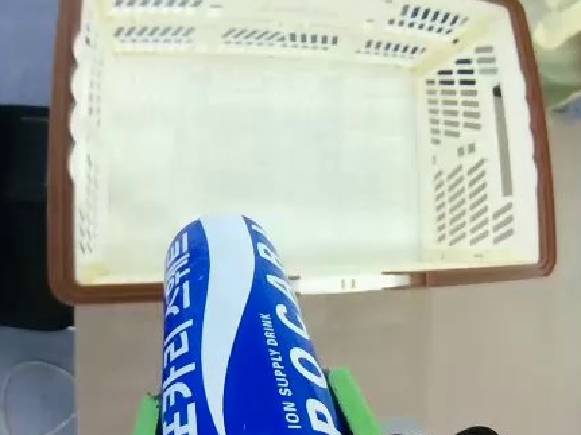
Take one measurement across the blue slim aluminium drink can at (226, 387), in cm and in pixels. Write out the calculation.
Real span ≈ 4.3 cm
Edge pixels: (162, 387), (326, 387)
Apparent span = 326 − 162 = 164 px
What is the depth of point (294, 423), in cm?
10.6
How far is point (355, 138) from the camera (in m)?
0.53
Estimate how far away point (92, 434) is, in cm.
47.9
